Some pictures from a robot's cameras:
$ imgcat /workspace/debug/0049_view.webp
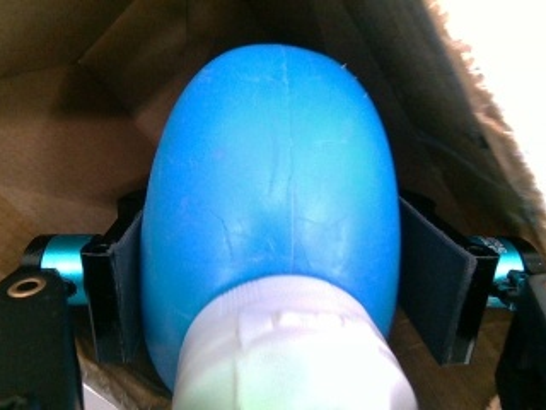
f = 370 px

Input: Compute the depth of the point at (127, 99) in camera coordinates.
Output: That's 0.21 meters.
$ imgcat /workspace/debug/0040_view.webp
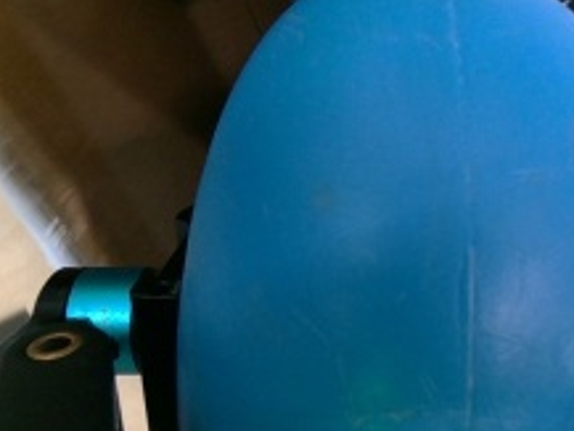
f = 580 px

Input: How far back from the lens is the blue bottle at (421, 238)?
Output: It's 0.07 meters away.
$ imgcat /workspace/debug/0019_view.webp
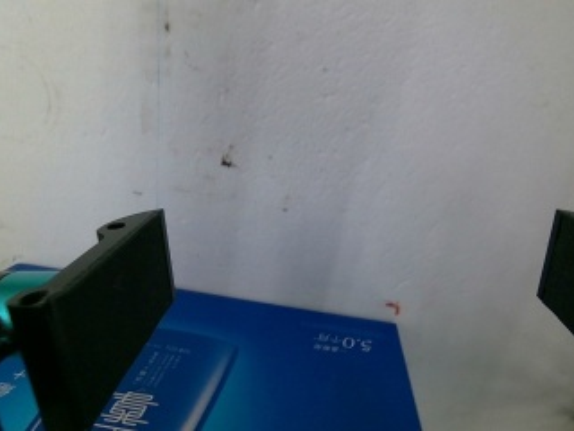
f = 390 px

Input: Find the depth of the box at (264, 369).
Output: 0.19 meters.
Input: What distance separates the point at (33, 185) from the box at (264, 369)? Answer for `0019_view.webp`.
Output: It's about 0.18 meters.
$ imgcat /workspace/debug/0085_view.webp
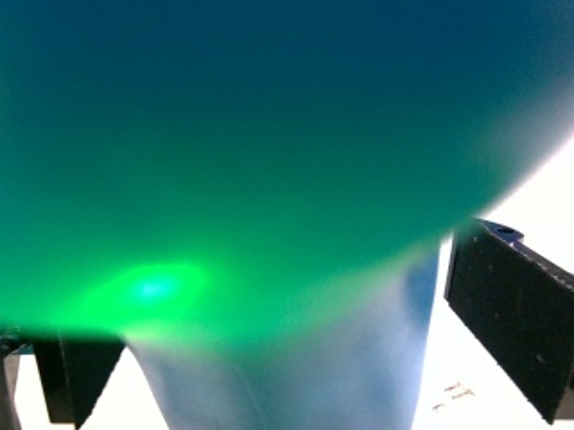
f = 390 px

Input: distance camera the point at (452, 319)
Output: Roughly 0.16 meters from the viewpoint.
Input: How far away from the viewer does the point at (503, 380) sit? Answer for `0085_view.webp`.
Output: Somewhere near 0.14 meters.
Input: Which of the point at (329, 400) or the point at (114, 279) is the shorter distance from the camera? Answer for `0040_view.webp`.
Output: Going with the point at (329, 400).
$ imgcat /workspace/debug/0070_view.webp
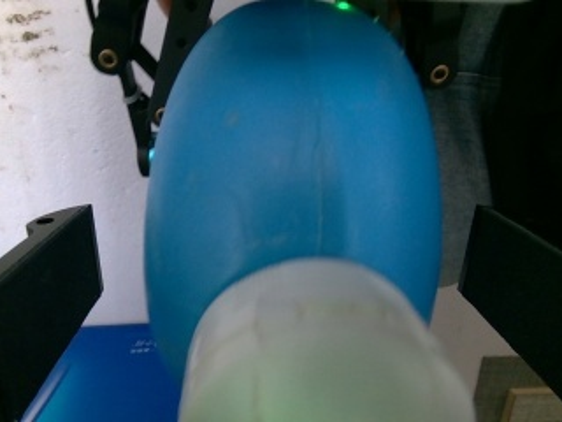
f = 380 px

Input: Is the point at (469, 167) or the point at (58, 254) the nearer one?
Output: I'd say the point at (58, 254).
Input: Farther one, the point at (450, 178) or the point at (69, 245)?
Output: I'd go with the point at (450, 178).
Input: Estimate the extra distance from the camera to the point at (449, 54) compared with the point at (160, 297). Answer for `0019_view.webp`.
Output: That's about 0.10 meters.
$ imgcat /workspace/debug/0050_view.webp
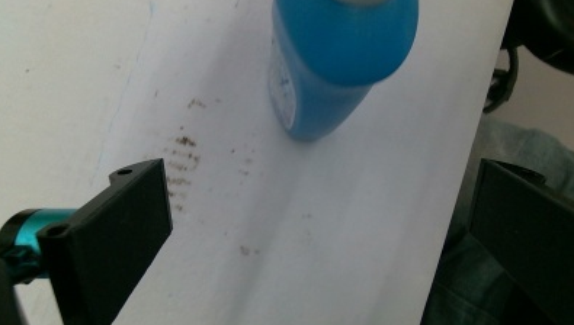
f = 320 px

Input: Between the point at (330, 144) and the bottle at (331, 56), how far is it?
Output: Roughly 0.16 meters in a straight line.
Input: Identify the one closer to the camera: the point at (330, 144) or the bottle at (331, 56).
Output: The bottle at (331, 56) sits closer.
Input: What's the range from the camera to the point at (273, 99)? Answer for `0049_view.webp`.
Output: 0.08 meters, roughly.
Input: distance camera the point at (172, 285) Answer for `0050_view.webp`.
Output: That's 0.26 meters.
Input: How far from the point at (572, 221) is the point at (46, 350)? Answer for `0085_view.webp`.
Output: Around 0.21 meters, point to point.
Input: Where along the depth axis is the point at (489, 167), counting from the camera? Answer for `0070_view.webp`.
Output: It's 0.36 meters away.
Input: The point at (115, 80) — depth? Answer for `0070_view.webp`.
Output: I'd estimate 0.25 meters.
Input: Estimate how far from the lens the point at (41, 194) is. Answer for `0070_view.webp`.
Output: Estimated at 0.27 meters.
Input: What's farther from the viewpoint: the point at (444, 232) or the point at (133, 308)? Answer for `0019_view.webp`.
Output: It would be the point at (444, 232).
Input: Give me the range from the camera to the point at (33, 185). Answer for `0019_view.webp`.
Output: The point at (33, 185) sits about 0.24 meters away.
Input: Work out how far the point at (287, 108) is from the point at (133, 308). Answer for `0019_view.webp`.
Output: ~0.15 meters
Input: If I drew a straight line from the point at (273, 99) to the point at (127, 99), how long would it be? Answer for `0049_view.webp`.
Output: My estimate is 0.16 meters.
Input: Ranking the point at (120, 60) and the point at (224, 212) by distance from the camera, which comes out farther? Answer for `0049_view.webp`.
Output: The point at (120, 60) lies farther out.
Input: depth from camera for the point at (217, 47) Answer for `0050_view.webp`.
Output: 0.27 meters or so.
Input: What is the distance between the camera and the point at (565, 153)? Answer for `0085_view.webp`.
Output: About 0.22 meters.
